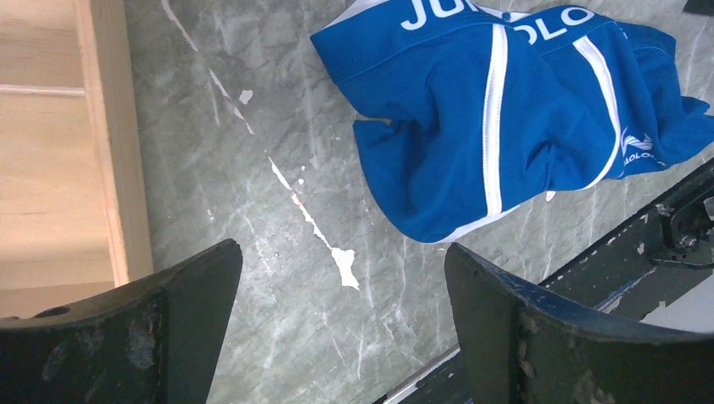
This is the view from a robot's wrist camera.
Need depth of the spot at x=557, y=280 from the camera. [inches] A rough figure will do.
13 inches
Need depth of the spot at x=567, y=144 from the camera. [inches] A rough figure will do.
9 inches
Need depth of the spot at x=398, y=263 from the camera. [inches] A rough figure will do.
11 inches
Need depth of the spot at x=576, y=25 from the camera. [inches] A rough figure will do.
9 inches
